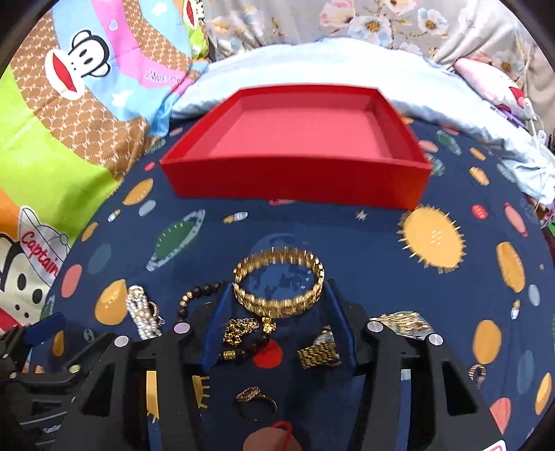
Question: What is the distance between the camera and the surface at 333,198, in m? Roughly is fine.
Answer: Estimated at 0.18 m.

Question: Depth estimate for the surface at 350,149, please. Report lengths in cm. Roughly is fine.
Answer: Somewhere near 23 cm.

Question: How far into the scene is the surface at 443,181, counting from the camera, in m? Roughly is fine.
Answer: Somewhere near 0.19 m.

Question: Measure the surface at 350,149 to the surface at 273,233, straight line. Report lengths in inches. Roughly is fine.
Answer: Roughly 6 in.

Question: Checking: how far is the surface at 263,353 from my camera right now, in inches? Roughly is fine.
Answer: The surface at 263,353 sits about 5 in away.

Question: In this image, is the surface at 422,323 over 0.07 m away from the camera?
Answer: yes

